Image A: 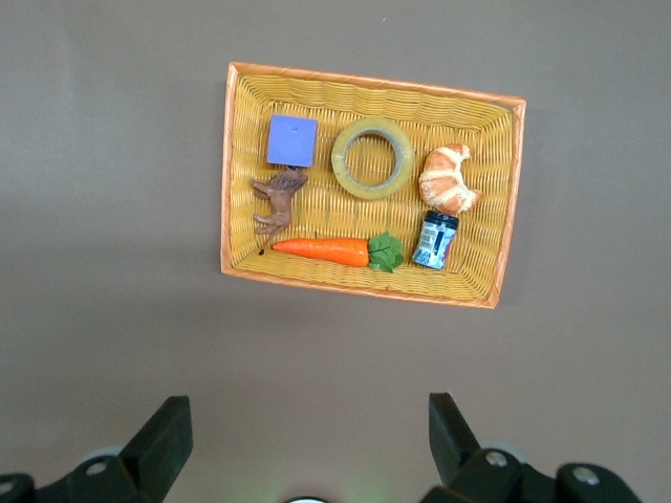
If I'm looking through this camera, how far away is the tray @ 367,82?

around 508 mm

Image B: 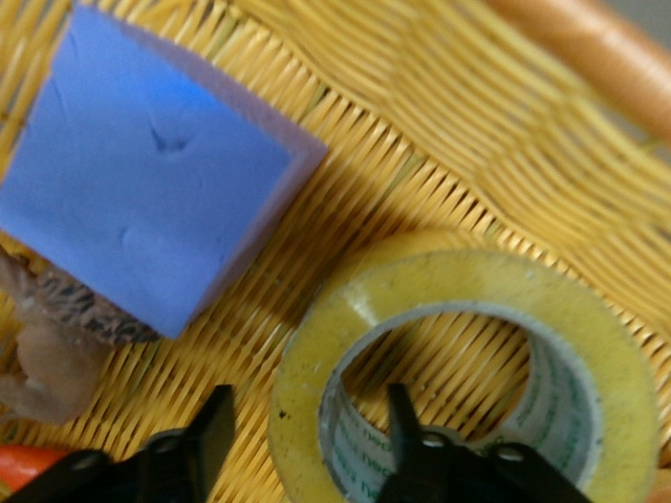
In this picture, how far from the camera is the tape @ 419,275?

around 103 mm

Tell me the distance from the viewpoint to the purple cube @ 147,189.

around 93 mm

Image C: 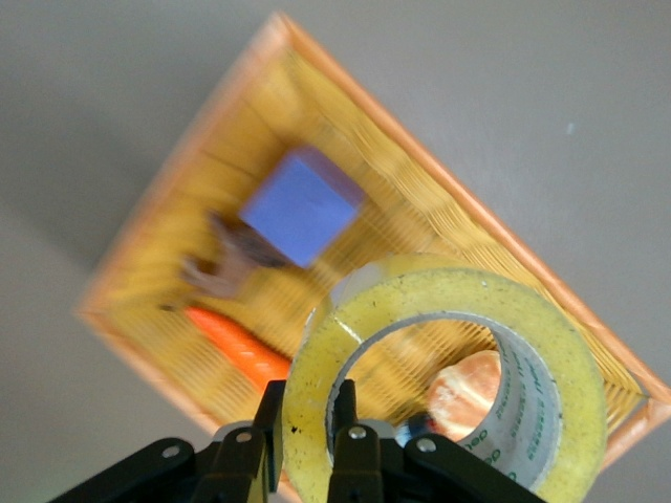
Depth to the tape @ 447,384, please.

around 334 mm

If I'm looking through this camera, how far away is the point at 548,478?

around 139 mm

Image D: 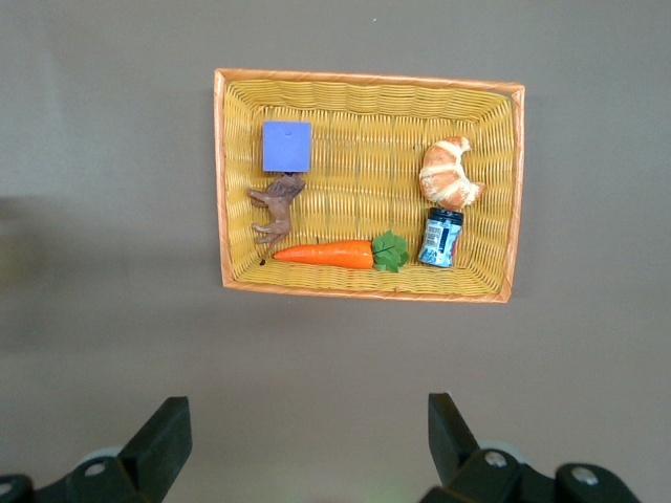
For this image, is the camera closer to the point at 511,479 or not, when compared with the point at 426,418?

yep

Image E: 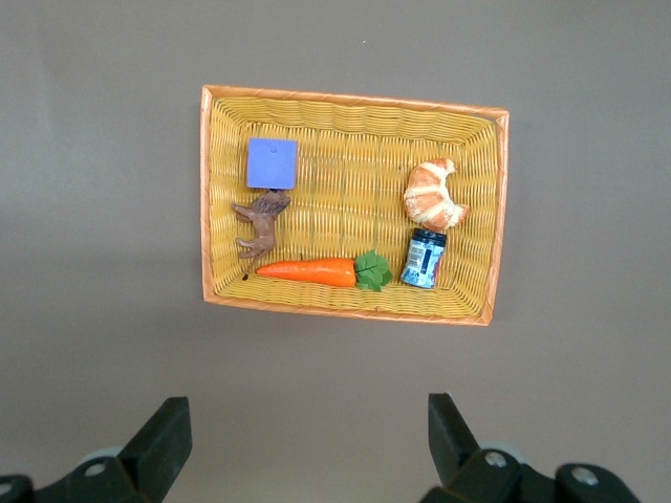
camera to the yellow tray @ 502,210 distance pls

around 522 mm

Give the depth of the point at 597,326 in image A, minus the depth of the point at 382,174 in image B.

477 mm

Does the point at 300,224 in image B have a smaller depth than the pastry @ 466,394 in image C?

yep

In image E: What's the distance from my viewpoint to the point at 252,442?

around 615 mm

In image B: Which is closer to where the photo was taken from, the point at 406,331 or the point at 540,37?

the point at 540,37

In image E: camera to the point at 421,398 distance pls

around 609 mm

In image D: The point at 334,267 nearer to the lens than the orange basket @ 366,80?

nope

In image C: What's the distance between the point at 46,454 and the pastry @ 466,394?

around 443 mm

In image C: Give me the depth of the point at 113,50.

around 333 mm

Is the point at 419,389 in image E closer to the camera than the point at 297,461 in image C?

nope

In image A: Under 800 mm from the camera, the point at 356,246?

yep

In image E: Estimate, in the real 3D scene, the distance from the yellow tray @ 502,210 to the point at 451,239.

around 88 mm

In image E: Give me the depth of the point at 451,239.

around 585 mm

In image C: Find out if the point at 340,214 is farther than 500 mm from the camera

nope

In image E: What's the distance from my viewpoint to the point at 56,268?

around 588 mm

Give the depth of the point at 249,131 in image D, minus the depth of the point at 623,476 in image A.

-107 mm

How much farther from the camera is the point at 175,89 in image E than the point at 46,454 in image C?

129 mm

